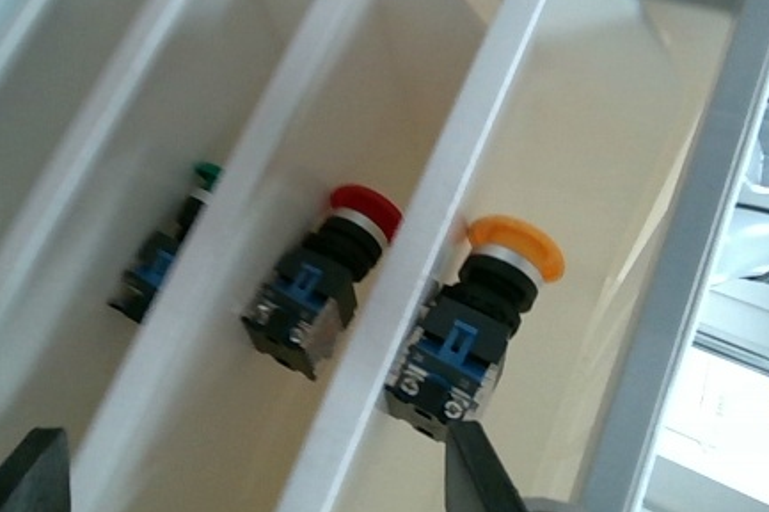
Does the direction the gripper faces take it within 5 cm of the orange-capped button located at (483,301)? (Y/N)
N

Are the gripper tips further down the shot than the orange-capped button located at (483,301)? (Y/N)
Y

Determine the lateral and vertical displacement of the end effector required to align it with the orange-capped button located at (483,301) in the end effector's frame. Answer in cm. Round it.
7 cm to the right, then 2 cm up

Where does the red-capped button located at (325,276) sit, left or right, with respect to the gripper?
right

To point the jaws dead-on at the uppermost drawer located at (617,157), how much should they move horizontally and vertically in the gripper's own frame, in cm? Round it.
13 cm to the right, then 6 cm up

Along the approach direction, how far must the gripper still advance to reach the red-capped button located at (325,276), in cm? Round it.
7 cm

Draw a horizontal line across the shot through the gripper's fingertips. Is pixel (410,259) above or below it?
above

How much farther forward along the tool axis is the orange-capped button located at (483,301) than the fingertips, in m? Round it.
0.05 m

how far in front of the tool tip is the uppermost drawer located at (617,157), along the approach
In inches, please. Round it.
4 in

